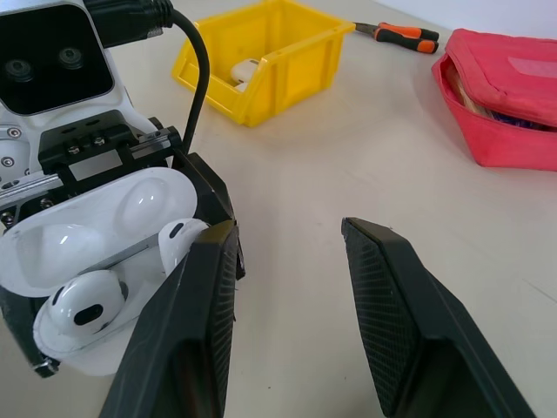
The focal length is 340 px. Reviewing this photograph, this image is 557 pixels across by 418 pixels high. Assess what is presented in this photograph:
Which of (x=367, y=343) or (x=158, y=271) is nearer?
(x=367, y=343)

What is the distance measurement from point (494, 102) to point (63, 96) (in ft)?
1.27

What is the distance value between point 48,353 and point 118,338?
0.062ft

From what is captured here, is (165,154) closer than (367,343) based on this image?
No

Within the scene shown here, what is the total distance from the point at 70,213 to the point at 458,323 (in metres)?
0.11

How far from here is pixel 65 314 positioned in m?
0.10

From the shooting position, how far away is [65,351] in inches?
3.96

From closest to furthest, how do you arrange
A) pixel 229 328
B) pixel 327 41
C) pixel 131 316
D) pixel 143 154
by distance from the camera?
pixel 229 328
pixel 131 316
pixel 143 154
pixel 327 41

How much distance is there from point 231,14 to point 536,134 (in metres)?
0.36

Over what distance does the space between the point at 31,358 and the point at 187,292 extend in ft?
0.27

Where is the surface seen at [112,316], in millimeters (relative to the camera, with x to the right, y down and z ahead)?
(-49, 33, 106)

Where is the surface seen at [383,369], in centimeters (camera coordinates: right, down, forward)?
(2.3, 3.3, 7.0)

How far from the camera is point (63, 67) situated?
0.14 m

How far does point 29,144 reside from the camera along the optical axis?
0.16m

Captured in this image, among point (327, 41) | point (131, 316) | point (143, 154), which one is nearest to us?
point (131, 316)

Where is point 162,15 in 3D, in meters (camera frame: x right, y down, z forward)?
(-0.050, -0.088, 0.156)

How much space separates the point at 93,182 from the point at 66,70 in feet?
0.15

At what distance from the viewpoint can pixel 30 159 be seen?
159 millimetres

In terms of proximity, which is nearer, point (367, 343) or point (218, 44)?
point (367, 343)

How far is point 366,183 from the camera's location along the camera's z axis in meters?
0.34

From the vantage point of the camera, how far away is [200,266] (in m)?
0.07

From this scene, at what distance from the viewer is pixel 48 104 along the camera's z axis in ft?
0.47

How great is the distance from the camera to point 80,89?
0.483ft
